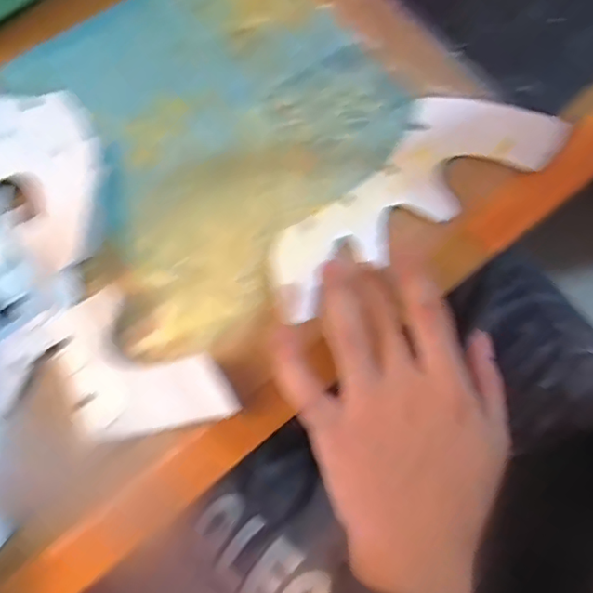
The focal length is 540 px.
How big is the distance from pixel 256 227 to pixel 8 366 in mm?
168

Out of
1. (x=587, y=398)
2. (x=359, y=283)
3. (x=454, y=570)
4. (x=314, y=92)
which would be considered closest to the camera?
(x=454, y=570)

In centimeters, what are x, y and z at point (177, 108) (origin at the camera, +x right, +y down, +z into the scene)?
(-7.9, -12.6, 36.4)

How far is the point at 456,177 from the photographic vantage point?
0.354 m

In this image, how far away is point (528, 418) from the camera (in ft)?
1.631

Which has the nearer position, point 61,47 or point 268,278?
point 268,278

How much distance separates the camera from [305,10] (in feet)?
1.275

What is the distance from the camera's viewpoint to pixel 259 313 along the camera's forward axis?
326 millimetres

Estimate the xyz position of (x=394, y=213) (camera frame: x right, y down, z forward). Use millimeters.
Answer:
(63, -53, 348)

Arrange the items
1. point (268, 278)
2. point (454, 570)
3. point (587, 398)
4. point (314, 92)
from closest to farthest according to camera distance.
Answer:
point (454, 570) < point (268, 278) < point (314, 92) < point (587, 398)

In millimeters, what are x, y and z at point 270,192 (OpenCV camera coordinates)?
(-17, -67, 352)

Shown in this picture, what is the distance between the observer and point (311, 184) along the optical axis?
355 millimetres

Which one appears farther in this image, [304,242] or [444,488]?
[304,242]

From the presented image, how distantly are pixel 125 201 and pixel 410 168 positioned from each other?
184mm

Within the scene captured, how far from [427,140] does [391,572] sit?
0.847 feet

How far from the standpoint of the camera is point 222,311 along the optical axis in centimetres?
32.7

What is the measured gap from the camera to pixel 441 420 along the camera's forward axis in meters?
0.274

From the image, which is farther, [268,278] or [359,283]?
[268,278]

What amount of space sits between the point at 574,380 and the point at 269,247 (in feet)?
1.149

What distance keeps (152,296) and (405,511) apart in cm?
18.6

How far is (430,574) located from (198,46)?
0.354 m

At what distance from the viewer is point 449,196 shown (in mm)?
349

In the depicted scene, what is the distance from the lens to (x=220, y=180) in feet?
1.165
